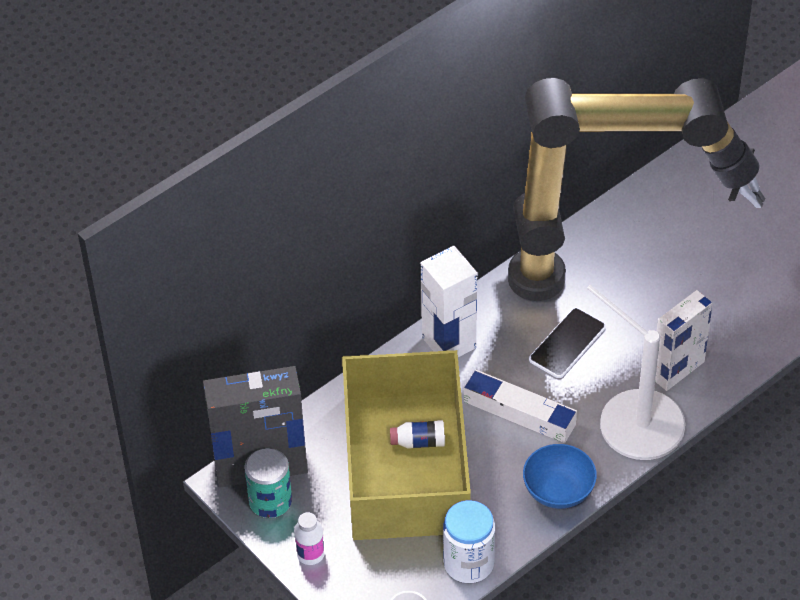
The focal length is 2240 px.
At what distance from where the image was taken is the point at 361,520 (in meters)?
3.739

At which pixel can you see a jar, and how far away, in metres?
[469, 541], 3.627 metres

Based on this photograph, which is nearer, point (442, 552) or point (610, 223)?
point (442, 552)

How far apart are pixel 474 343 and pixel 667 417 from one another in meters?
0.373

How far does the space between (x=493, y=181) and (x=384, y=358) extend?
573mm

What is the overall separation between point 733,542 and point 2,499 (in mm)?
1488

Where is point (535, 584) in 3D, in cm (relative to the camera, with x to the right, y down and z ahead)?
(26.8, 56.4, 443.0)

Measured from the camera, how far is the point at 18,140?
17.108 feet

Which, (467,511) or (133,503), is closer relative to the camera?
(467,511)

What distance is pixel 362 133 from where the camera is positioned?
3.900 metres

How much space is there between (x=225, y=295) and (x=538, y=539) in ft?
2.275

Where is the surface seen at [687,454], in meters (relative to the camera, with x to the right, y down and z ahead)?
(0.594, 0.319, 4.620)

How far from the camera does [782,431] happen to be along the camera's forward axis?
4.652m

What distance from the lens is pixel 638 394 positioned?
3.848 metres

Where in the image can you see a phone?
(567, 342)

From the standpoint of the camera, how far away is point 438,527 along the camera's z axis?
3.769m

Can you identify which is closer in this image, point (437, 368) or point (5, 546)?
point (437, 368)

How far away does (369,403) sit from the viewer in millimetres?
3960

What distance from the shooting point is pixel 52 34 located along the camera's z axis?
5.434 metres
